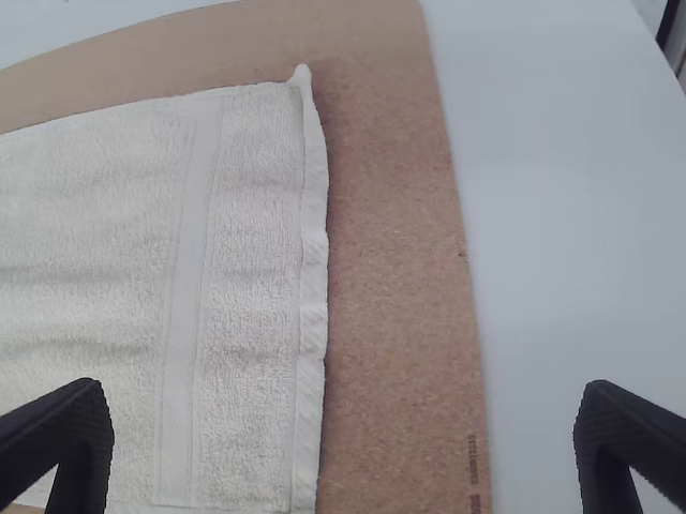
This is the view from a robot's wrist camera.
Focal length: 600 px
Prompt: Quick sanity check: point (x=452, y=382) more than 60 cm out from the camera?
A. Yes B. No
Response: B

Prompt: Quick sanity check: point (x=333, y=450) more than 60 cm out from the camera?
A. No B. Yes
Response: A

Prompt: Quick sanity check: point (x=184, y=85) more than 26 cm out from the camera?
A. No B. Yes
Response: B

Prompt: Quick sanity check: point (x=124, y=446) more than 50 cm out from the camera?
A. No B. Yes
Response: A

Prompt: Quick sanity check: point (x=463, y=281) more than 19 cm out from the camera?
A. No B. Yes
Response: B

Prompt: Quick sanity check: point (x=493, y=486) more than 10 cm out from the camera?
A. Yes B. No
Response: A

